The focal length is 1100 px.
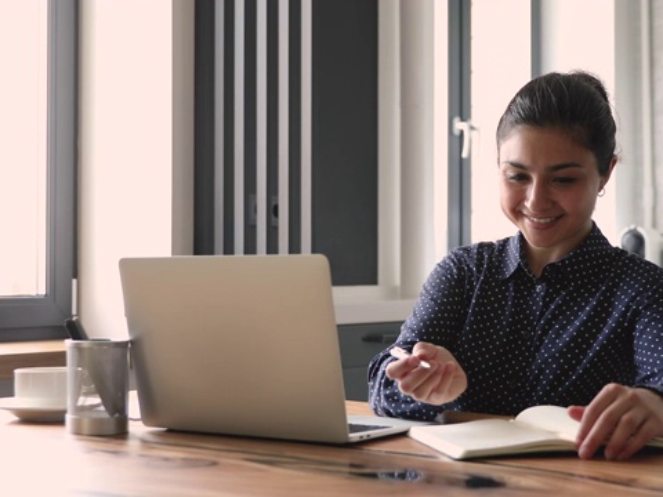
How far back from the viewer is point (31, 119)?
10.4 feet

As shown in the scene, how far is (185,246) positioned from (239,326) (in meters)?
1.73

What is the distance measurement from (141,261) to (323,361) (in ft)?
1.02

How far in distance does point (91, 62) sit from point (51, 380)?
175cm

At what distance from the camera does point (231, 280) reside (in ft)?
4.71

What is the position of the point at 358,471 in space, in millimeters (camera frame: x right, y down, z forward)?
(30, 251, 1237)

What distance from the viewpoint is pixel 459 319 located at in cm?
195

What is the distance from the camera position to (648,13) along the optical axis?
4524 mm

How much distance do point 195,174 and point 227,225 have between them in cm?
17

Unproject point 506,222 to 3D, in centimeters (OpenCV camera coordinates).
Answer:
(72, -10, 448)

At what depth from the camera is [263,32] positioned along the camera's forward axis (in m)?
3.15

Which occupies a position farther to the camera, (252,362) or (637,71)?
(637,71)

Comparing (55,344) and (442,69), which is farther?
(442,69)

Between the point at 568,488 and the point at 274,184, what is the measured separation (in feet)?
7.32

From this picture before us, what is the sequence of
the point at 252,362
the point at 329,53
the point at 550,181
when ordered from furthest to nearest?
the point at 329,53, the point at 550,181, the point at 252,362

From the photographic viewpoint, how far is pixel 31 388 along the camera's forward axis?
5.53ft

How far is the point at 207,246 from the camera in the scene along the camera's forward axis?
10.3 feet

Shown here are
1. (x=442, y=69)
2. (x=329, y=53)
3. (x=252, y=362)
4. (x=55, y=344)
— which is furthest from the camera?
(x=442, y=69)

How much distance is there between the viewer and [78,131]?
326cm

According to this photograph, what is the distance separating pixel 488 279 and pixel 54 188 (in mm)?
1669

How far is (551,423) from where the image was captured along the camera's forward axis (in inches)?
55.6

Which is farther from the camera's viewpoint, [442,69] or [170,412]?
[442,69]

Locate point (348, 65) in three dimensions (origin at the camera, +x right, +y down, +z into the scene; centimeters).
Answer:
(6, -61, 367)
